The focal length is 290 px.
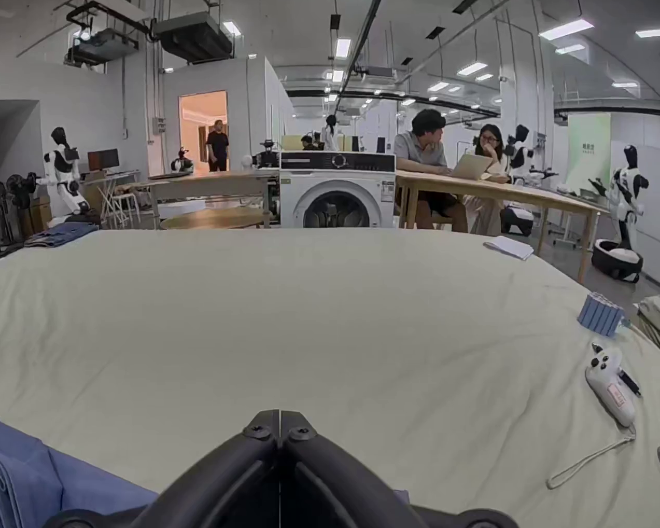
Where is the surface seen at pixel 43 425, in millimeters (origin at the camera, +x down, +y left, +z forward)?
(173, 300, 176)

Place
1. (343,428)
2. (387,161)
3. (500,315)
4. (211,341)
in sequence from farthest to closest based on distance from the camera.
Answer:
(387,161)
(500,315)
(211,341)
(343,428)

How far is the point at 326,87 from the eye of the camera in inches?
294.80

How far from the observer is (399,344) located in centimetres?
39.9

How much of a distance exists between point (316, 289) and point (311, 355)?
7.91 inches

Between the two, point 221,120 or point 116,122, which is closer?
point 116,122

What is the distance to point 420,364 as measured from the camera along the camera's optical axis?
0.357 metres

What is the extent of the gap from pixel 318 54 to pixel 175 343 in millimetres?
8855

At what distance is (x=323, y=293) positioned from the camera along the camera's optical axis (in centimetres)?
54.0

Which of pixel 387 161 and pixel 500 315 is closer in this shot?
pixel 500 315

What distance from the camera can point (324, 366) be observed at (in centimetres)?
34.8

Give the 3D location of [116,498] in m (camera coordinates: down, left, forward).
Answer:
(0.179, 0.153, 0.132)

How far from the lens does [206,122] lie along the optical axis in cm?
600.4

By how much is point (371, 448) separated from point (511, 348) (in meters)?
0.289

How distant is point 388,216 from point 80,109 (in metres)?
5.824

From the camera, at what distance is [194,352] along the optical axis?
0.348 m

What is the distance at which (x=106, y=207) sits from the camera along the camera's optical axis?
3656 mm

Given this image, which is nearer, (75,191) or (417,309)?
(417,309)

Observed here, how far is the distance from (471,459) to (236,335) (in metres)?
0.333

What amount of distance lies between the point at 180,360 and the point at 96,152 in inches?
223.52

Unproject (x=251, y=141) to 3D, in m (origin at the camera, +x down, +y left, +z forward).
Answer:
(-2.639, 1.590, 5.826)

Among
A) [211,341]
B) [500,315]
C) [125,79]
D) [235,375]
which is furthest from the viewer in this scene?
[125,79]

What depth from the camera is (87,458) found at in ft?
0.544
